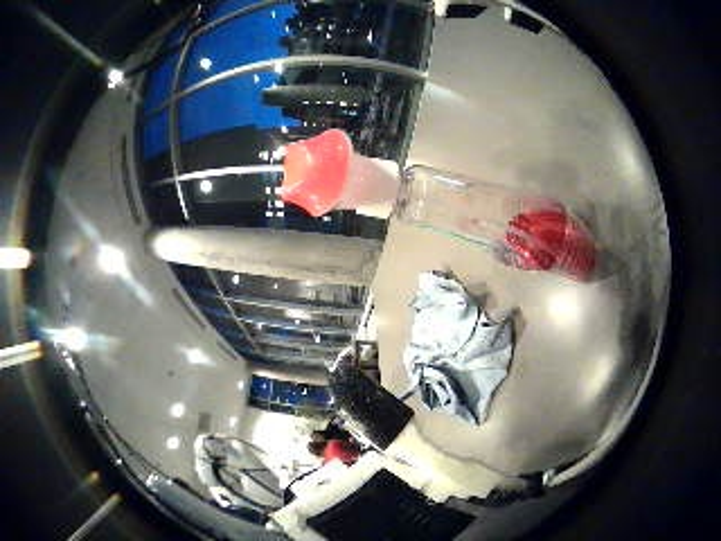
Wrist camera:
1. Please tell me whether the spot at pixel column 303, row 309 or the spot at pixel column 255, row 402 is farther from the camera.
[A] the spot at pixel column 303, row 309 [B] the spot at pixel column 255, row 402
[B]
2. Please tell me whether the spot at pixel column 458, row 253 or the spot at pixel column 402, row 197 is farther from the camera.
[A] the spot at pixel column 458, row 253 [B] the spot at pixel column 402, row 197
[A]
3. Please tell me whether the spot at pixel column 334, row 258 or the spot at pixel column 266, row 291 is farther from the camera.
[A] the spot at pixel column 334, row 258 [B] the spot at pixel column 266, row 291
[B]
